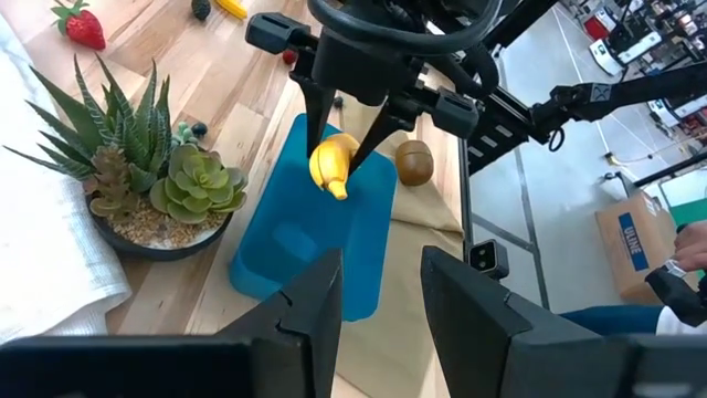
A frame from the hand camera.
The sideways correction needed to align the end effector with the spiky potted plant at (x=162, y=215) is 15 centimeters to the left.
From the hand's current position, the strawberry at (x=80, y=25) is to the left.
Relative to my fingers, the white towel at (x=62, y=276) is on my left.
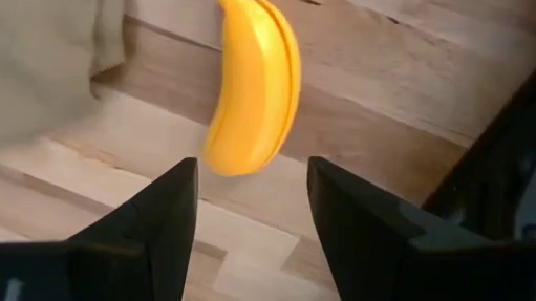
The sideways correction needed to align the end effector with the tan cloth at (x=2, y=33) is 12 centimeters to the left.
